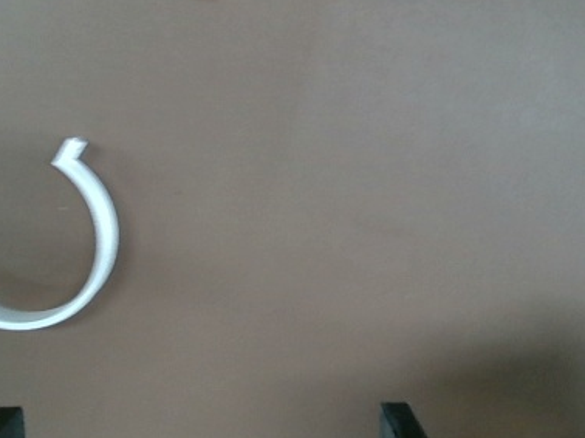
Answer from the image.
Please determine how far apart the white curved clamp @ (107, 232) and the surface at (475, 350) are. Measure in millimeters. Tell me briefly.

It's about 335 millimetres.

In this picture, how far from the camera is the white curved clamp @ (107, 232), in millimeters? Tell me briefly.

It's roughly 492 millimetres from the lens.

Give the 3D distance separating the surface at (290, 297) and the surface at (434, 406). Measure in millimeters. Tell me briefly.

approx 164 millimetres

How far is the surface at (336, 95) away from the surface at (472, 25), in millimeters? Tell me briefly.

Roughly 122 millimetres.

